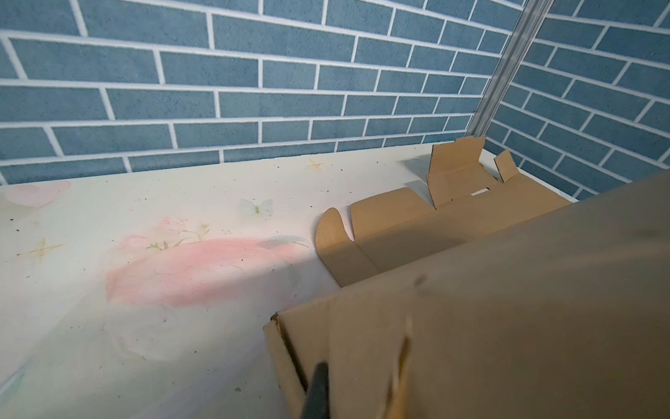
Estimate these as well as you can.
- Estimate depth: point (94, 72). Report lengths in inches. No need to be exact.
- 12 in
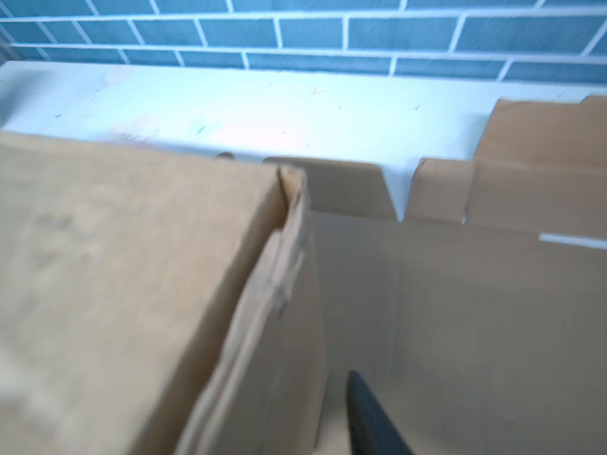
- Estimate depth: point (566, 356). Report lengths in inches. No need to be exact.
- 7 in
